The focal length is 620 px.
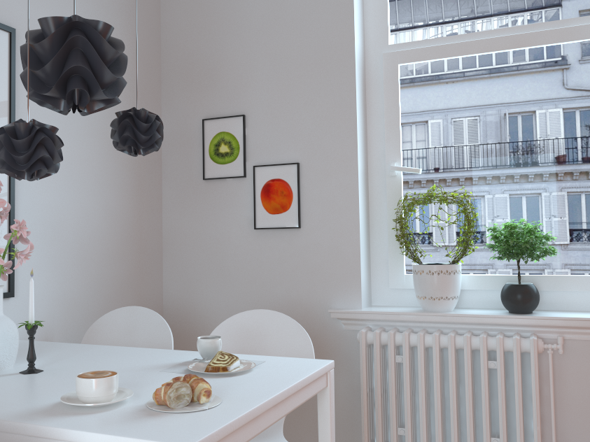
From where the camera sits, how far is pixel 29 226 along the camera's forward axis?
8.03 feet

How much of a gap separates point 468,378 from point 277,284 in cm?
99

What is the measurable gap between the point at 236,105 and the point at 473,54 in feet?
3.88

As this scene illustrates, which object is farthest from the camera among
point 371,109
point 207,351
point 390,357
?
point 371,109

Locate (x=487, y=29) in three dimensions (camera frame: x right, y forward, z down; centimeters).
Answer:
(90, 294, -90)

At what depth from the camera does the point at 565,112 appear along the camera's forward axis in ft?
9.13

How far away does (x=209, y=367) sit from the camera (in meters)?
1.70

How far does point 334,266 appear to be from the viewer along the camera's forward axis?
2.98 metres

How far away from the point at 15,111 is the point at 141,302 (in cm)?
118

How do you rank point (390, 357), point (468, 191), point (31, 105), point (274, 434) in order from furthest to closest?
point (468, 191) → point (390, 357) → point (31, 105) → point (274, 434)

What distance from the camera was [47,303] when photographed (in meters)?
2.53

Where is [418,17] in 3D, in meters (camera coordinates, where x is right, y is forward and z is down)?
(0.61, 3.06, -1.00)

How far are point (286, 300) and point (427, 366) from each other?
732 millimetres

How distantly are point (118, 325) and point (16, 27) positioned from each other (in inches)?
50.0

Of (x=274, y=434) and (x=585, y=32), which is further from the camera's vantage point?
(x=585, y=32)

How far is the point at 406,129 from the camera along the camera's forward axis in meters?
3.04

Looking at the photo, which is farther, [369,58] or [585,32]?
[369,58]

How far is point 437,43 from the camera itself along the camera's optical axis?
300cm

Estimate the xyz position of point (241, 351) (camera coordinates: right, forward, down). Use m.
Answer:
(-0.20, 2.34, 0.49)

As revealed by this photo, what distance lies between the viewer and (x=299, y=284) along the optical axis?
9.97ft

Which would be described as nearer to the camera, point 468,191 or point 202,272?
point 468,191

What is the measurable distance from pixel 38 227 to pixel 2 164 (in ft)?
3.33

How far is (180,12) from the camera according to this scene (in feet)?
10.9
